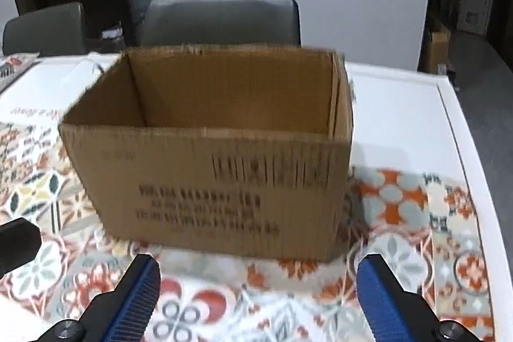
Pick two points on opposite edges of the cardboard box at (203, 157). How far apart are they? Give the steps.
Physical span ≈ 20.0 cm
Edges: (199, 249), (210, 47)
Apparent span = √((210 - 199)² + (249 - 47)²) = 202 px
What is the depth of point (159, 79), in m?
0.370
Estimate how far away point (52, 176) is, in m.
0.435
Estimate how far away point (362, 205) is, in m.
0.370
